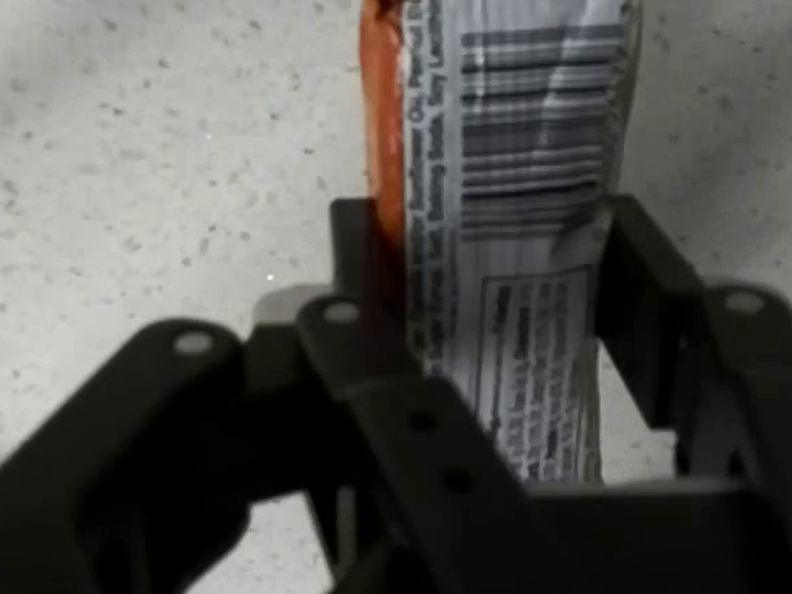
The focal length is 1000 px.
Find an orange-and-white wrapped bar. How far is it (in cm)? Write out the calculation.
Location: (535, 70)
Edges: (366, 149), (618, 174)
Size in the image = sqrt((618 - 366)**2 + (174 - 149)**2) = 253 px
Physical size ~ 3.7 cm
Distance from the camera = focal length * physical size / size in the image = 1000 * 3.7 / 253 = 14.6 cm
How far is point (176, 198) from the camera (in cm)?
23.6
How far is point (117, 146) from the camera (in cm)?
23.0
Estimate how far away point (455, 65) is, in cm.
13.9
